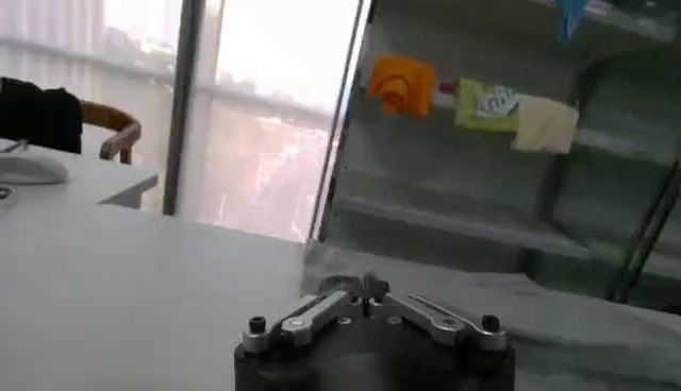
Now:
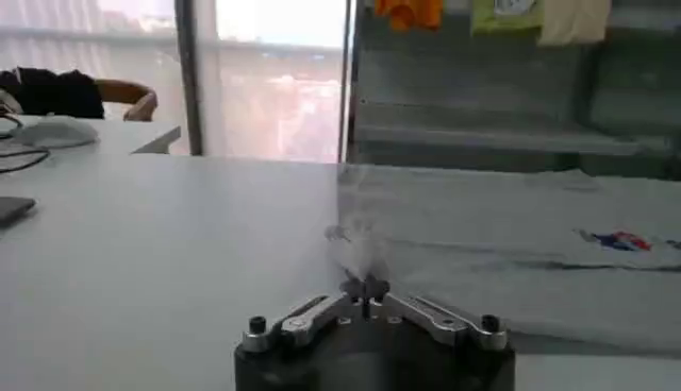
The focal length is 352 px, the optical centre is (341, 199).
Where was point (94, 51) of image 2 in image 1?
[87, 73]
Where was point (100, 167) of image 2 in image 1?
[62, 215]
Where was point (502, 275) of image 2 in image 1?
out of view
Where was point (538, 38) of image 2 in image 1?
[513, 142]
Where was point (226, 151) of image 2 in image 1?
[201, 191]
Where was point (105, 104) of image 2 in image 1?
[85, 126]
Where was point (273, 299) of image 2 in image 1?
out of view
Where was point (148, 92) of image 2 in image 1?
[133, 123]
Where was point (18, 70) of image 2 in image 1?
[1, 80]
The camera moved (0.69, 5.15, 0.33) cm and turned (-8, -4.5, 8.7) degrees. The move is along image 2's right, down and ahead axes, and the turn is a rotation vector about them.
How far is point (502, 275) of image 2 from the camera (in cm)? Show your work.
Match in image 1: out of view, so can't triangulate
Depth by eye ≈ 28.3 cm
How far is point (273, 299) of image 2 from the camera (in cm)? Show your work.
Match in image 1: out of view, so can't triangulate
Depth by eye ≈ 25.3 cm
